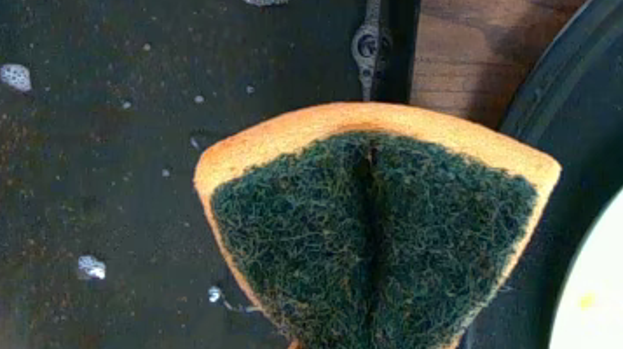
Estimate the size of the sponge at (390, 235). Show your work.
Real size ≈ 4.5 cm
Edges: (222, 143), (494, 292)
Size in pixels = sqrt((494 - 222)^2 + (292 - 143)^2) = 310 px
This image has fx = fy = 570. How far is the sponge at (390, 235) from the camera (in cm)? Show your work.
Depth = focal length * real size / size in pixels = 570 * 4.5 / 310 = 8.3 cm
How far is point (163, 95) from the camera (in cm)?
18.3
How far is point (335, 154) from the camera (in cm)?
8.1
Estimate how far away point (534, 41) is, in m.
0.198
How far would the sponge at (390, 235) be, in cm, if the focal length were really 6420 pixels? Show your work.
Depth = focal length * real size / size in pixels = 6420 * 4.5 / 310 = 93.2 cm
